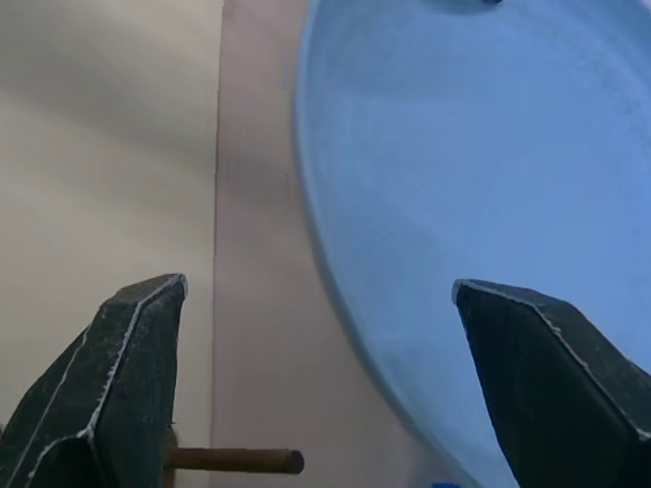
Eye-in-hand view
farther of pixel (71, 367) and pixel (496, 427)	pixel (496, 427)
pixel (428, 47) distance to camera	16.4 cm
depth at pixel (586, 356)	7.1 cm
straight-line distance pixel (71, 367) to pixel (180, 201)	24.4 cm
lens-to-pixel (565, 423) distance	7.1 cm
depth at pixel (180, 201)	29.8 cm
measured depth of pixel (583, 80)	19.8 cm
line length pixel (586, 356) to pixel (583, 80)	15.9 cm
